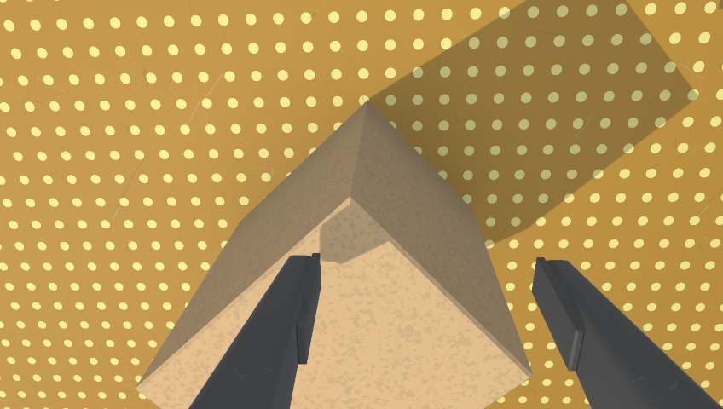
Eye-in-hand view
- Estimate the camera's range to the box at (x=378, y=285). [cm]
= 11.4
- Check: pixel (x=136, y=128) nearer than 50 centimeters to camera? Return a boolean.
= True
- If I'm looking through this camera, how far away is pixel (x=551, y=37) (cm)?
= 18.9
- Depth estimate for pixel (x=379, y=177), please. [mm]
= 136
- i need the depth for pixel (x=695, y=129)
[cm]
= 19.9
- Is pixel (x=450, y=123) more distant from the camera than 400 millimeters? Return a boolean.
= False
